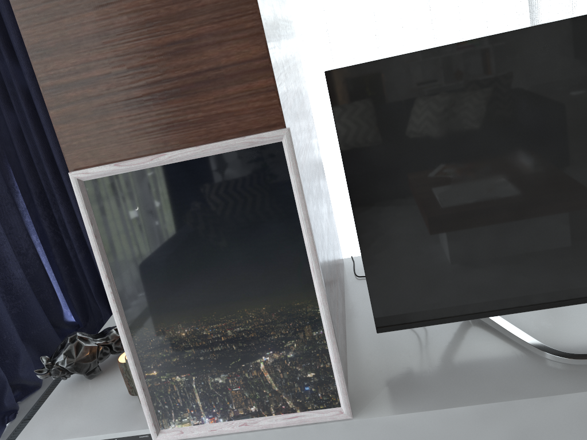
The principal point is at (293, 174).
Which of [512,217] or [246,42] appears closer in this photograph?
[246,42]

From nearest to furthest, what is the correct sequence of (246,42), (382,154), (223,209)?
(246,42), (223,209), (382,154)

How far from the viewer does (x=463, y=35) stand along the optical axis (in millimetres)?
2388

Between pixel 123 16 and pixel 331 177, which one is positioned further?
pixel 331 177

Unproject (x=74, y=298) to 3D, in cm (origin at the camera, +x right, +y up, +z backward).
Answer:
(-124, -70, -286)

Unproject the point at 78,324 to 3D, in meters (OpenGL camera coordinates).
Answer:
(-1.26, -0.88, -2.96)

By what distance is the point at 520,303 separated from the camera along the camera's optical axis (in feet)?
4.24

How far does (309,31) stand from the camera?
8.13 ft

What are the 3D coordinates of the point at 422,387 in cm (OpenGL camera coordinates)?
(32, -52, -124)

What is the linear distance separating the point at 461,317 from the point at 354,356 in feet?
1.03

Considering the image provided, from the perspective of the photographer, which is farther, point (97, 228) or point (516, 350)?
point (516, 350)

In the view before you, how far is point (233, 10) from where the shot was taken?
1.00m

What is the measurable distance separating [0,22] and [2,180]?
78 centimetres

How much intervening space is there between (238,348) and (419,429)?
0.46m

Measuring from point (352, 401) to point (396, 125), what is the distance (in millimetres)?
683

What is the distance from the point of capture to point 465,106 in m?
1.17

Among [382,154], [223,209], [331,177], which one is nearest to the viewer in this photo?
[223,209]

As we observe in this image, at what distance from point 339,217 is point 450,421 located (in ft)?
5.24

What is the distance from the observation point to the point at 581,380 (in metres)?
1.15

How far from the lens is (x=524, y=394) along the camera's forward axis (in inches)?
45.2

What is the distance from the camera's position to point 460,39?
2.40m

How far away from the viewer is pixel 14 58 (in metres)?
2.52

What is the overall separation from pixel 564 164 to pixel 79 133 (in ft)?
3.62
